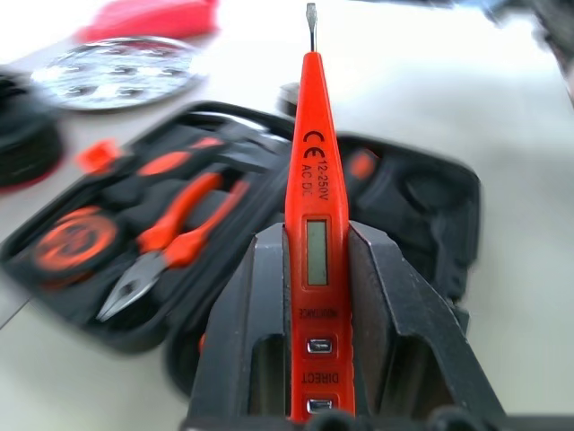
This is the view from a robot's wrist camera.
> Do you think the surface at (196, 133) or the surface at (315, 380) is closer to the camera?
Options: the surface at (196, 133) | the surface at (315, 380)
the surface at (315, 380)
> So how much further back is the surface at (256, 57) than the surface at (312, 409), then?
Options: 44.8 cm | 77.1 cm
44.8 cm
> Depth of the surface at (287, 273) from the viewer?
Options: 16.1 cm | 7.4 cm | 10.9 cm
7.4 cm
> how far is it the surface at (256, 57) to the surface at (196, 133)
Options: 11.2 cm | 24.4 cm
24.4 cm
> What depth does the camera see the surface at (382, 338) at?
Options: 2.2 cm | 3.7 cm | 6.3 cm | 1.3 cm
6.3 cm
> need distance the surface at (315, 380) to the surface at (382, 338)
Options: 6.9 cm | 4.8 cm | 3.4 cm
3.4 cm
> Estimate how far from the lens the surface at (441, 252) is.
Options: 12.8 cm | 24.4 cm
24.4 cm
